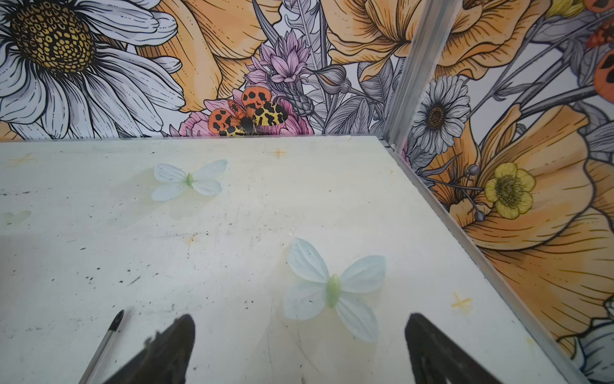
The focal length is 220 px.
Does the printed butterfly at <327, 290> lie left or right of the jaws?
Easy: right.

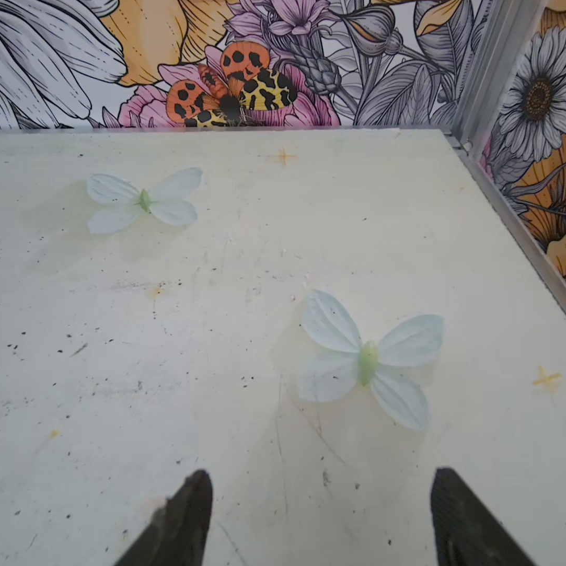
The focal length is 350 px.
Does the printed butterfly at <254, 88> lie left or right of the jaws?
Easy: left.

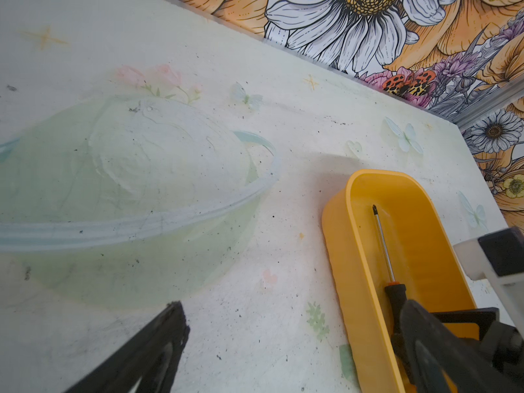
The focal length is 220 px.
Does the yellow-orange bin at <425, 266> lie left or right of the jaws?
Easy: right.

